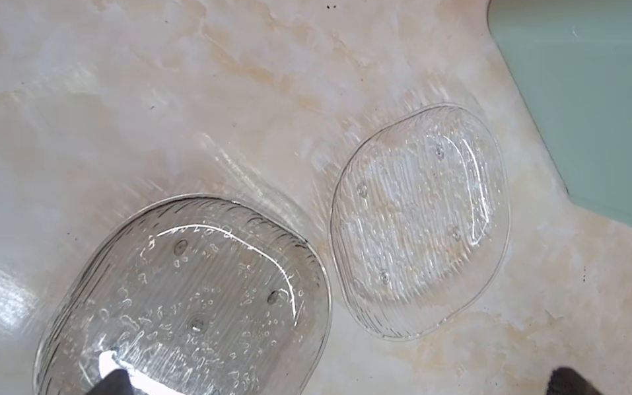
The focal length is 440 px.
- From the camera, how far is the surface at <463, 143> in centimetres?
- about 32.3 cm
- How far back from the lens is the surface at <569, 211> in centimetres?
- about 38.5 cm
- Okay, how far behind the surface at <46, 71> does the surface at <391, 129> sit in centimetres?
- about 8.0 cm
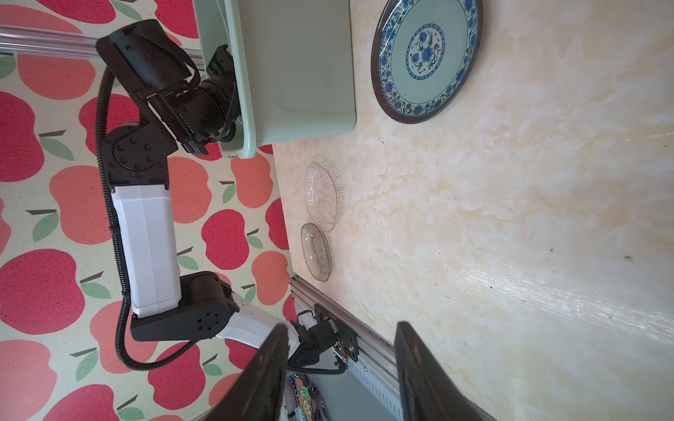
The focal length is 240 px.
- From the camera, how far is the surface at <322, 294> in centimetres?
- about 68.7 cm
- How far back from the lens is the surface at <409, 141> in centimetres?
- about 32.7 cm
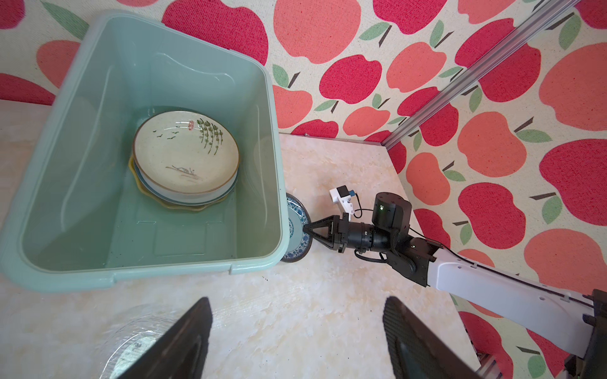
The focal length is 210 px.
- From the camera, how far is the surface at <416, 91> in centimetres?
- about 68.0 cm
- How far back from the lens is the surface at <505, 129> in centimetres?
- about 59.9 cm
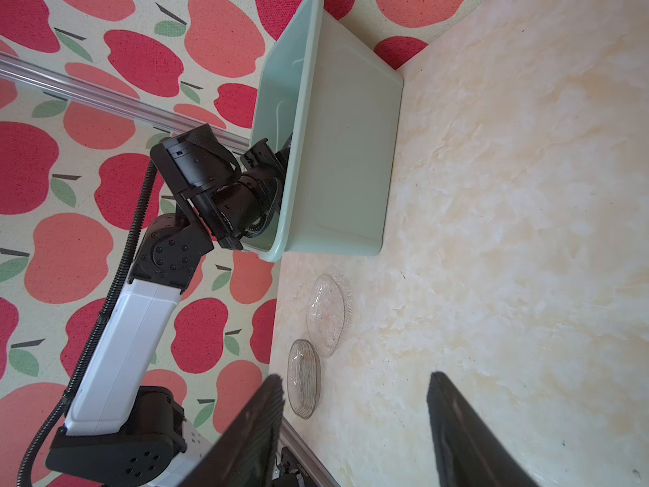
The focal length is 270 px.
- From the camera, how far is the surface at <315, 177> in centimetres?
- about 37.3 cm
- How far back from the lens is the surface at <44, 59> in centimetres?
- about 63.1 cm
